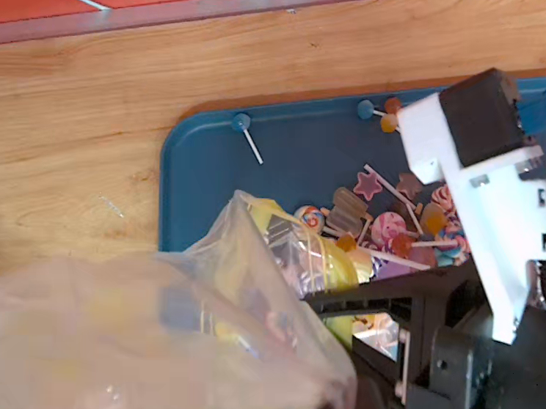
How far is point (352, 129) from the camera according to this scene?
15.66 inches

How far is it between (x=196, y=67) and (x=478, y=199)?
326 millimetres

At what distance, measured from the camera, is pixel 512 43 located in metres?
0.41

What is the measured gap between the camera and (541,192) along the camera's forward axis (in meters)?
0.14

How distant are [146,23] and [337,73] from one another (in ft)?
0.60

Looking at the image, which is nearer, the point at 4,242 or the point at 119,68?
the point at 4,242

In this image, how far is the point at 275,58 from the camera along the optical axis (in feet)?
1.39

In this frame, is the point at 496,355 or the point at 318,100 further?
the point at 318,100

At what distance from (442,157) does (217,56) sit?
31.4 cm

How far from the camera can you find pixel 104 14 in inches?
18.16

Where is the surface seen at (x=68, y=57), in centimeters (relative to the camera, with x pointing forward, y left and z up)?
(43.5, 17.0, 12.0)

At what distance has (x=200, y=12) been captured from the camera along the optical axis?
17.96 inches

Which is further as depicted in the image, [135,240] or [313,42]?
[313,42]

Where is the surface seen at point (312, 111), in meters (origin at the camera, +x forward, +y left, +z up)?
(0.403, -0.035, 0.074)

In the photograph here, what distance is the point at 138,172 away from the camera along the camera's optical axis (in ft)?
1.33

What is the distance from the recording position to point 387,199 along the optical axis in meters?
0.38

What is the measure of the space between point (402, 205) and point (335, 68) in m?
0.13
